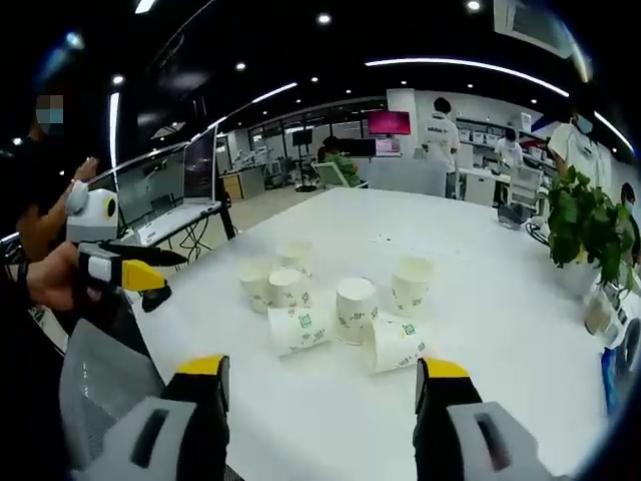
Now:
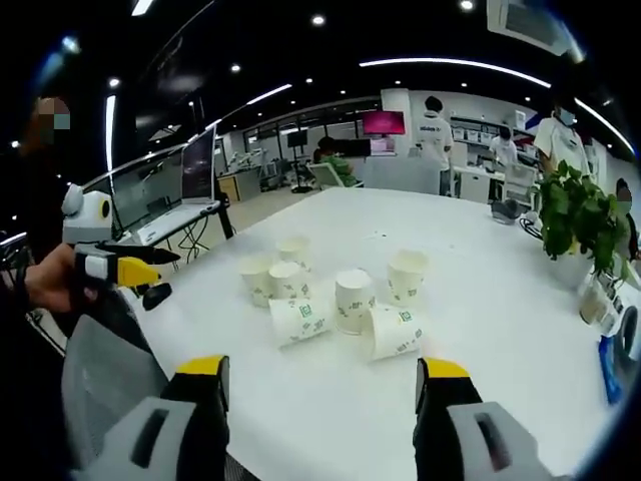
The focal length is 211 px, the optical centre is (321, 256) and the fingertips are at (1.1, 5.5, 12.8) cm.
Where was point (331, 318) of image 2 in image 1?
[332, 328]
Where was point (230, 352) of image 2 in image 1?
[230, 352]
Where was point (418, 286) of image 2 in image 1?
[422, 295]
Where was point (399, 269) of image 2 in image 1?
[403, 278]
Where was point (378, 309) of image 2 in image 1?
[380, 321]
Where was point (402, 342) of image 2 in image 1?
[404, 356]
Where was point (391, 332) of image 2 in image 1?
[393, 345]
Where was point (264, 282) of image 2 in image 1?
[264, 289]
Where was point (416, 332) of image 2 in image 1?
[419, 345]
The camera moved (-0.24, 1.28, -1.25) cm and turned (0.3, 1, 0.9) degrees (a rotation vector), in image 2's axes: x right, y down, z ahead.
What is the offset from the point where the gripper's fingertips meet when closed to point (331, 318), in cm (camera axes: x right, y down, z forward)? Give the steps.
Match in image 1: (332, 328)
Lens distortion: too large to triangulate
Estimated depth ~ 30.4 cm
Right of the camera ~ 1.6 cm
Down from the camera ~ 9.1 cm
From the fingertips = (right, down, depth) - fingertips = (1.6, 9.1, 30.4) - (1.1, 5.5, 12.8) = (0.5, 3.6, 17.6) cm
Between the fingers? no
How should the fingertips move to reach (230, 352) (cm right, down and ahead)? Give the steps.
Match in image 1: (230, 352)
Lens distortion: too large to triangulate
Estimated depth ~ 29.2 cm
Right of the camera ~ -14.6 cm
Down from the camera ~ 15.4 cm
From the fingertips = (right, down, depth) - fingertips = (-14.6, 15.4, 29.2) - (1.1, 5.5, 12.8) = (-15.7, 9.9, 16.4) cm
Between the fingers? no
